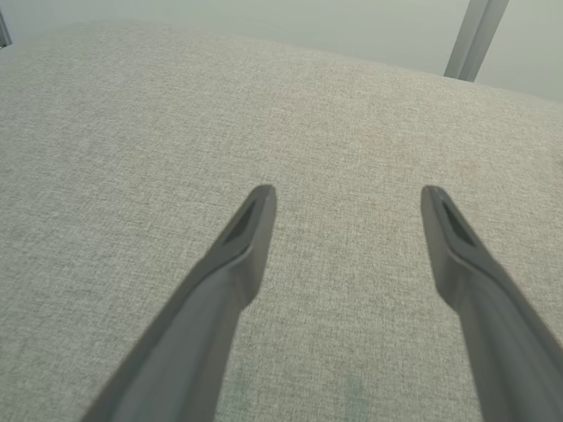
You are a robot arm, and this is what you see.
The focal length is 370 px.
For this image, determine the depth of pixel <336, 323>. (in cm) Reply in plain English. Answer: From the lens, pixel <336, 323> is about 17.7 cm away.
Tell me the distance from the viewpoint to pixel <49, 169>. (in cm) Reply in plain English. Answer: The distance between the lens and pixel <49, 169> is 23.9 cm.
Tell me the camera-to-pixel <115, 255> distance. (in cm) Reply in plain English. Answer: Seen from the camera, pixel <115, 255> lies at a depth of 19.8 cm.
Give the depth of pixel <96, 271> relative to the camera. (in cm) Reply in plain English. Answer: Pixel <96, 271> sits 19.3 cm from the camera.
